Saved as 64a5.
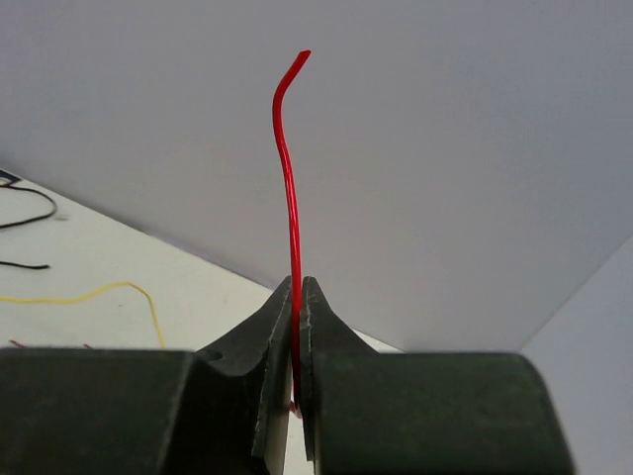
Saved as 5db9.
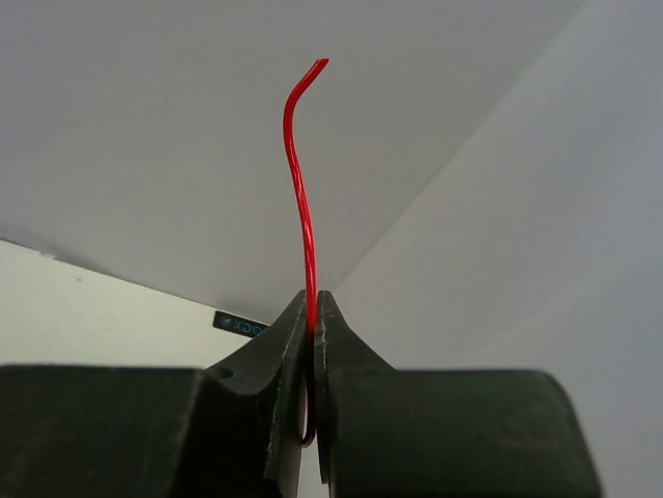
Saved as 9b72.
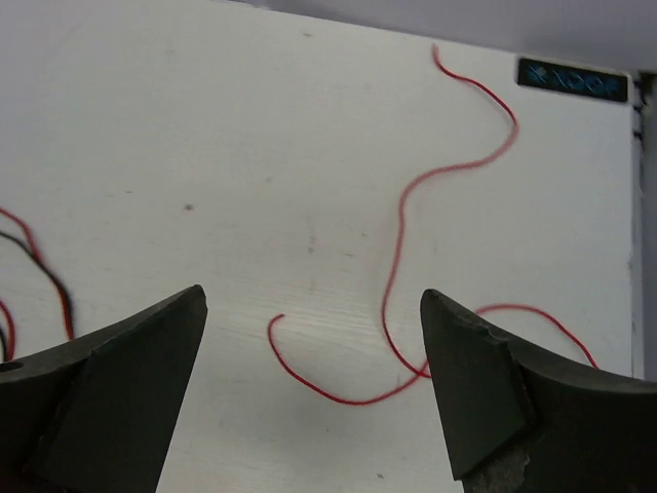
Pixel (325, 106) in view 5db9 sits 44.4 cm from the camera.
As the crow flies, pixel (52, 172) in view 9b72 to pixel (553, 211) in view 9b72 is 45.0 cm.
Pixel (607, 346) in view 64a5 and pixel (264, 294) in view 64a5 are 53.1 cm apart.
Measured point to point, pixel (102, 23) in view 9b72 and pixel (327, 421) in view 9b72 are 43.2 cm apart.
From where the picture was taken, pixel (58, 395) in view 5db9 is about 3.3 cm away.
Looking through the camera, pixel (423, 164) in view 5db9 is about 49.7 cm away.
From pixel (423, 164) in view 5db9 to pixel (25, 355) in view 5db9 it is 55.6 cm.
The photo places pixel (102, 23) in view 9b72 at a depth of 39.5 cm.
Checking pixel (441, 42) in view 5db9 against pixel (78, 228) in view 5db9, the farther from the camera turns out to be pixel (78, 228) in view 5db9.
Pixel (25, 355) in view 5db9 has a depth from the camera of 51.0 cm.
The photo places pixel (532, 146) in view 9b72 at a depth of 37.0 cm.
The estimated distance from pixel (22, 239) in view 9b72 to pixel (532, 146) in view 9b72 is 46.3 cm.
